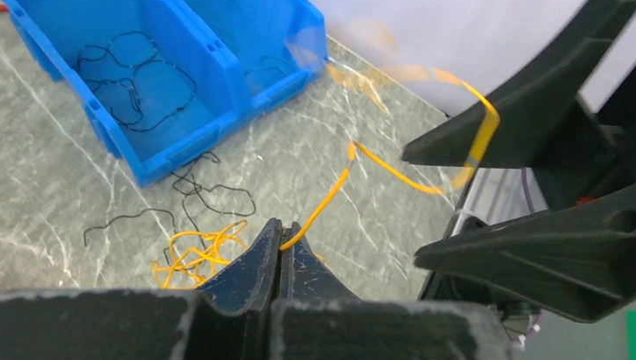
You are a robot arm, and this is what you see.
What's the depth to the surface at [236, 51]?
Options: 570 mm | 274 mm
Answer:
570 mm
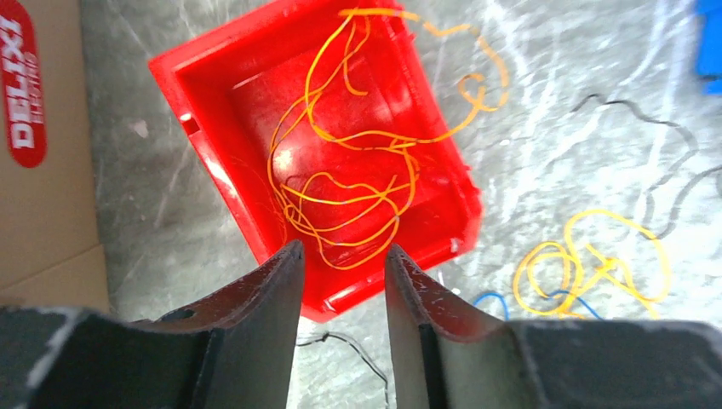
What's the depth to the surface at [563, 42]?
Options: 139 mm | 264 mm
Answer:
264 mm
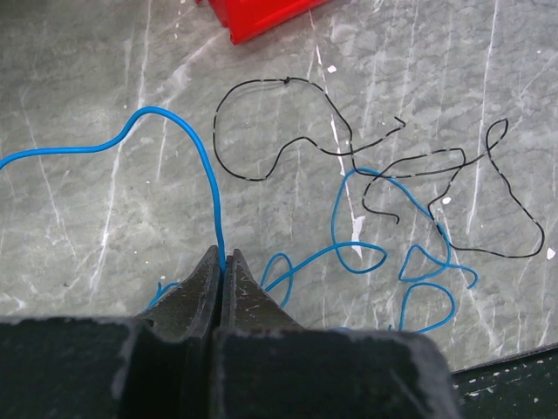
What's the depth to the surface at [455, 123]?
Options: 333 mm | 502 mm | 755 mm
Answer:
333 mm
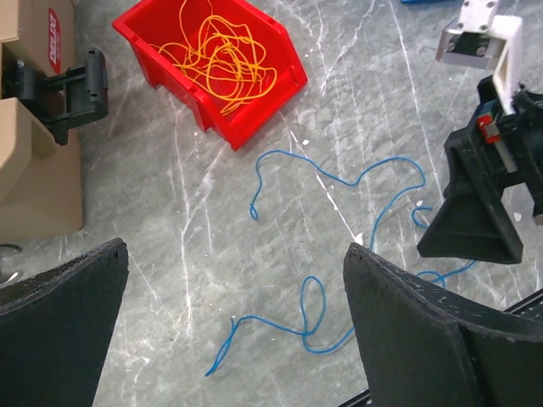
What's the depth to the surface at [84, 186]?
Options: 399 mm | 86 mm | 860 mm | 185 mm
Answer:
399 mm
